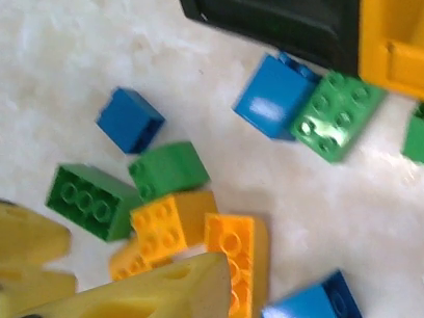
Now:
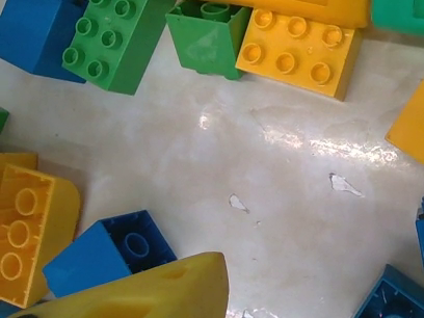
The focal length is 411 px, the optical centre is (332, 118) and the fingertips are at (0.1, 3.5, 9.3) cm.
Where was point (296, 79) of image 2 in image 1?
out of view
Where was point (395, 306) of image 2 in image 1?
out of view
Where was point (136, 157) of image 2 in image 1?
[336, 219]
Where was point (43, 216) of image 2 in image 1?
[249, 257]
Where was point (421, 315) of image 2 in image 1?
out of view
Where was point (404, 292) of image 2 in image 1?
out of view
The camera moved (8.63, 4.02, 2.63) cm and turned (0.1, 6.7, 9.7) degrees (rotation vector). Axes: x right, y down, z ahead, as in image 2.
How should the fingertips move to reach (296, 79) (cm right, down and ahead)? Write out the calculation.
Same point in image 1: out of view, so can't triangulate
Depth ≈ 17.5 cm
Right of the camera = (x - centre x) * depth / focal length = (296 - 332) * 17.5 / 411 = -1.5 cm
Down from the camera = (y - centre y) * depth / focal length = (79 - 118) * 17.5 / 411 = -1.7 cm
From the fingertips = (right, down, depth) - fingertips = (-1.5, -1.7, 17.5) - (0.1, 3.5, 9.3) = (-1.6, -5.2, 8.2) cm
Between the fingers? no
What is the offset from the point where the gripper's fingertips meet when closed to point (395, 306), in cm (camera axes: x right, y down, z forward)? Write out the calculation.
Same point in image 1: out of view, so can't triangulate
Depth ≈ 15.9 cm
Right of the camera = (x - centre x) * depth / focal length = (395 - 332) * 15.9 / 411 = 2.4 cm
Down from the camera = (y - centre y) * depth / focal length = (306 - 118) * 15.9 / 411 = 7.3 cm
From the fingertips = (right, down, depth) - fingertips = (2.4, 7.3, 15.9) - (0.1, 3.5, 9.3) = (2.3, 3.8, 6.6) cm
Between the fingers? no
